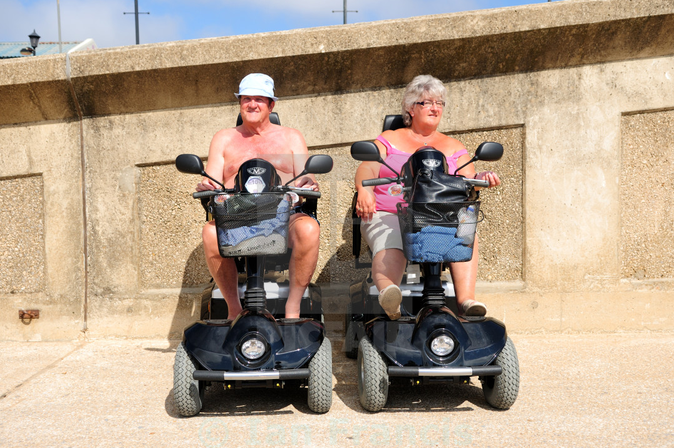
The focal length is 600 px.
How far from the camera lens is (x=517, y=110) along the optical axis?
14.1 ft

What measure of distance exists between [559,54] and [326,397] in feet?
9.58

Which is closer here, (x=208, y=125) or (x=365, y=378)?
(x=365, y=378)

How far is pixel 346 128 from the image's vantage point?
4416 mm

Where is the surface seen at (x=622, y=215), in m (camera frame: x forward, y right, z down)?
(4.28, 2.03, -0.06)

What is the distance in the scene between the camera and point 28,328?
4.52m

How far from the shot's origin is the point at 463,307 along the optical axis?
3146 millimetres

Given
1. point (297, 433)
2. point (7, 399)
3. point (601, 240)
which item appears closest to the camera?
point (297, 433)

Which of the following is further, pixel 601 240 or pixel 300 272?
pixel 601 240

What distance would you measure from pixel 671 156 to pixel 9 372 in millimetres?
4620

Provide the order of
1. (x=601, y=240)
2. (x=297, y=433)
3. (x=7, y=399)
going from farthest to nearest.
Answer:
1. (x=601, y=240)
2. (x=7, y=399)
3. (x=297, y=433)

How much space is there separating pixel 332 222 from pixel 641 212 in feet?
7.26

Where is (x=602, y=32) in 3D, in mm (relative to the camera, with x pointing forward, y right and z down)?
(4126, 1817, -1309)

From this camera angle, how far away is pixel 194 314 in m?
4.53

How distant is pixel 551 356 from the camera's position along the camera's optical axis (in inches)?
148

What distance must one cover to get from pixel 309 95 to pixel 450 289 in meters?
1.81

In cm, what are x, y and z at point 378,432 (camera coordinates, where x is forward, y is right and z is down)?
(261, 18, 90)

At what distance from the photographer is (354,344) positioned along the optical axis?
377 cm

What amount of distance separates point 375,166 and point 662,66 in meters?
2.25

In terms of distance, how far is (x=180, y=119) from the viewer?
14.6 ft

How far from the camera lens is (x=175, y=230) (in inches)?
179

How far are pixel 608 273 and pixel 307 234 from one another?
7.77 feet
